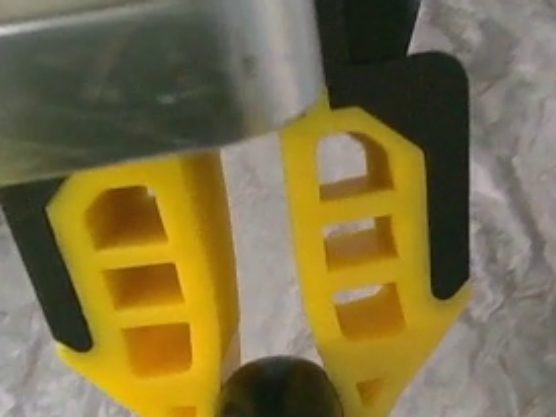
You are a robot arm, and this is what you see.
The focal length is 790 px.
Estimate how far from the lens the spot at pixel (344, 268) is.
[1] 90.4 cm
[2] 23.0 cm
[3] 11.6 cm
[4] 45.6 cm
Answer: 3
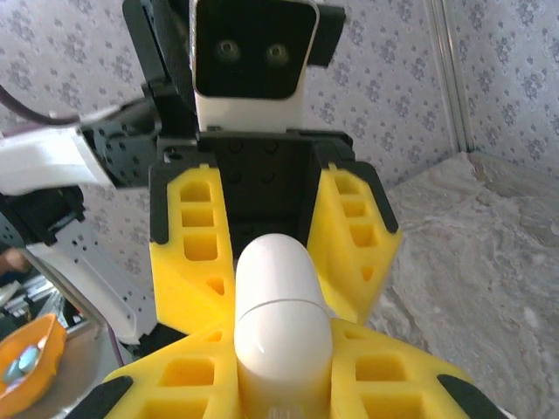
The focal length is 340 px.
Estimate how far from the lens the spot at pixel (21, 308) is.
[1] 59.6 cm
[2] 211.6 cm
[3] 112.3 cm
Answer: 3
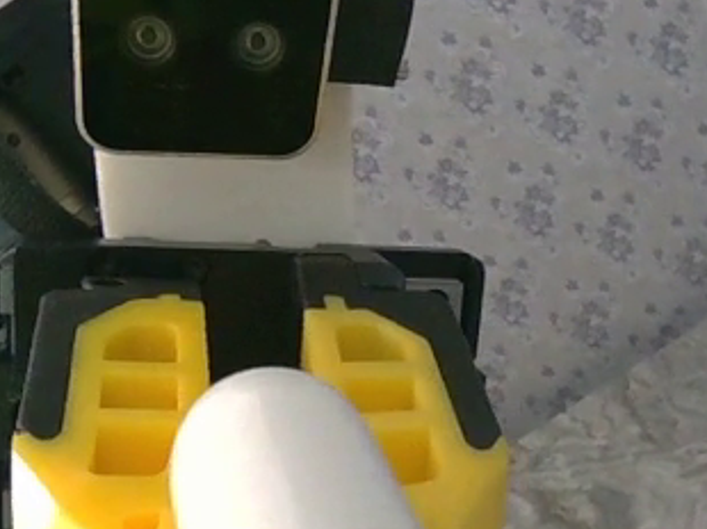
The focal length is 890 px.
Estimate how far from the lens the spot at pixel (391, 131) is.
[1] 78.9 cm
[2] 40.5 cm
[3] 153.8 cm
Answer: 1
